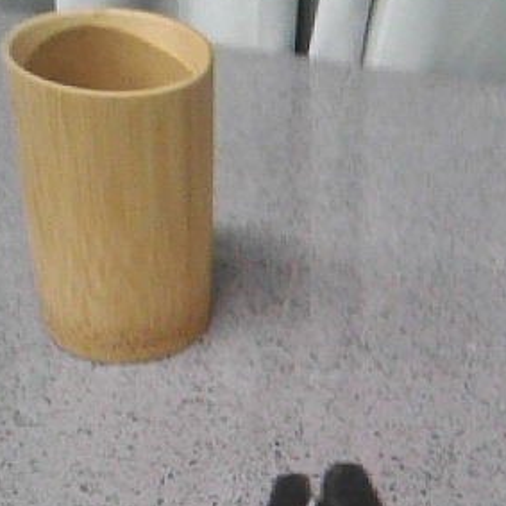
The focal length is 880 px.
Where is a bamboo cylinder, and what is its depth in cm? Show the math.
Position in the image: (95, 222)
Edges: (107, 9), (107, 360)
Size in pixels = 360 - 9 = 351 px
True size ≈ 14.7 cm
Distance = focal length · true size / size in pixels = 880 · 14.7 / 351 = 36.9 cm
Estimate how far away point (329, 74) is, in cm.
65.4
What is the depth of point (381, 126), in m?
0.597
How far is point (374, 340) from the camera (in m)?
0.416
